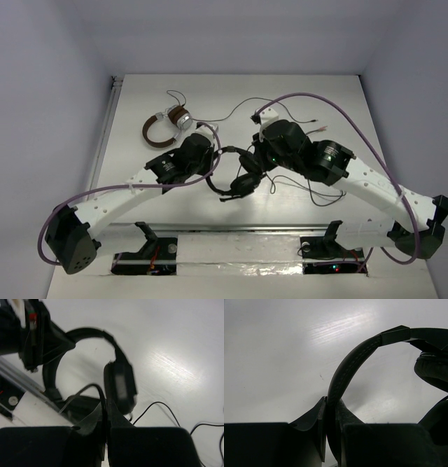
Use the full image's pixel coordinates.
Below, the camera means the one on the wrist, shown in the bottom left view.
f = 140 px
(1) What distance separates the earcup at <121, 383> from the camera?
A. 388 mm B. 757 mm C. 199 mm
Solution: C.
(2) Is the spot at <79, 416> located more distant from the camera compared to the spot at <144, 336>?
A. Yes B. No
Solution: B.
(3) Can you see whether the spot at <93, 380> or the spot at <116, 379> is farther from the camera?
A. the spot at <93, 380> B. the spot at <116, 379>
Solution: A.
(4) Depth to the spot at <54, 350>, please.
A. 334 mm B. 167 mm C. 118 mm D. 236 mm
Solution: D.
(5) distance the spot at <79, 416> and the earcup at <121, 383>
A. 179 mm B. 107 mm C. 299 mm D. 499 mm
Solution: B.
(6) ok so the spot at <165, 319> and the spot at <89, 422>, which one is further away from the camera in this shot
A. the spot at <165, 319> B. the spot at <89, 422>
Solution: A.
